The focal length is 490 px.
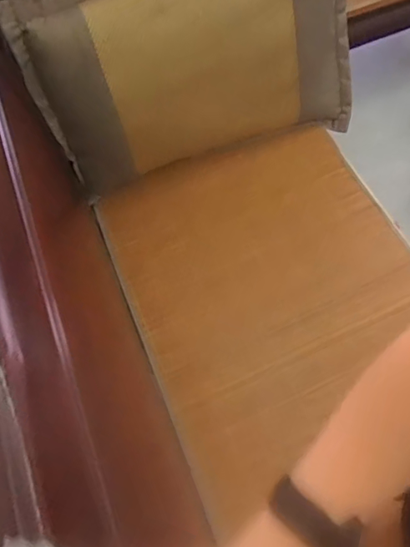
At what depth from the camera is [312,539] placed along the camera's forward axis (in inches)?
11.38

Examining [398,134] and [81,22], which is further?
[398,134]

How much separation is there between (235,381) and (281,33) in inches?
28.74

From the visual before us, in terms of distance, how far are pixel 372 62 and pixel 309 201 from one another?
0.913m

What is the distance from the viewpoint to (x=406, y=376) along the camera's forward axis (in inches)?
11.80

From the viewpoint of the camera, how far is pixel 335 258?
1.018 meters

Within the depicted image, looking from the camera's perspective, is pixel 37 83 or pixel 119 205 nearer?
pixel 37 83

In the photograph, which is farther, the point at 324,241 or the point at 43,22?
the point at 324,241

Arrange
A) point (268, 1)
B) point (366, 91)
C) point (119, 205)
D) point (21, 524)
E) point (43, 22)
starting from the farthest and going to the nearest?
point (366, 91)
point (119, 205)
point (268, 1)
point (43, 22)
point (21, 524)

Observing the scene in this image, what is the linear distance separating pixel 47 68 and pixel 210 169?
392mm

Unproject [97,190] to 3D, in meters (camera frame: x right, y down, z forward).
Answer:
(-0.245, -0.189, 1.134)

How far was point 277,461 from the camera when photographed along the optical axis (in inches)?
31.86

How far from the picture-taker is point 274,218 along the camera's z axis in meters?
1.070

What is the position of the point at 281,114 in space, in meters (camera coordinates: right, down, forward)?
(0.186, -0.384, 1.167)

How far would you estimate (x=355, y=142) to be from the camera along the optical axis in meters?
1.917

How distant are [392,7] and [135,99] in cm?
95.4

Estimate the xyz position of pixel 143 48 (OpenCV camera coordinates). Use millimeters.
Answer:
(-120, -440, 964)

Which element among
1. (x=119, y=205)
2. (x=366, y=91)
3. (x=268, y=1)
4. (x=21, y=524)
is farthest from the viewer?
(x=366, y=91)

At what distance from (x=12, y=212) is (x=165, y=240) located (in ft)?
1.725

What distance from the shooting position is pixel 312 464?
11.97 inches

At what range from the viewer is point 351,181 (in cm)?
111.8

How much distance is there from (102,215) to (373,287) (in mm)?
617

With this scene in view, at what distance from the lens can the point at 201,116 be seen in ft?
3.638
